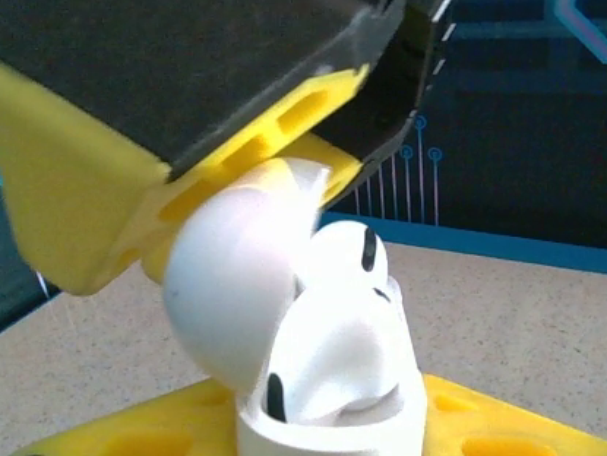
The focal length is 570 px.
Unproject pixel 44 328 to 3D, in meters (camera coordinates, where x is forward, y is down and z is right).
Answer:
(0.617, 0.106, -0.274)

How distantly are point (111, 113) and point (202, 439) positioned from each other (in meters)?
0.043

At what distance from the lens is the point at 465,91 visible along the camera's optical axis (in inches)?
24.40

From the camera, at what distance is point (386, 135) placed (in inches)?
6.02

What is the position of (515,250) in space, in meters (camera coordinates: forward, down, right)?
(0.644, 0.026, 0.242)

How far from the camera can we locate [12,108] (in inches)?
3.11

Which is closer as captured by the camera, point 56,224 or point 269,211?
point 269,211

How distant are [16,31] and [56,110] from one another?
0.013 m

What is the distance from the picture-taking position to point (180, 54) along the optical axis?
7.5cm

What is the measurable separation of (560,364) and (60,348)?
18.39 inches

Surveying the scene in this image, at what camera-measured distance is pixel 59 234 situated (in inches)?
3.53

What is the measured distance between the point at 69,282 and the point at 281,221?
0.052 m

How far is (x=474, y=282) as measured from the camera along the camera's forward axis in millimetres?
583

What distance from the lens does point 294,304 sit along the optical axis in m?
0.060

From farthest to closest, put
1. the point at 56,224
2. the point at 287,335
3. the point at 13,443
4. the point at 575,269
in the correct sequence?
the point at 575,269
the point at 13,443
the point at 56,224
the point at 287,335

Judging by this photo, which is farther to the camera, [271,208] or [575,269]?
[575,269]

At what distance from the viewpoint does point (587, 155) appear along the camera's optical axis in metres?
0.585

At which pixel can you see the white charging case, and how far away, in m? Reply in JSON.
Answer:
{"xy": [325, 445], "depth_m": 0.052}
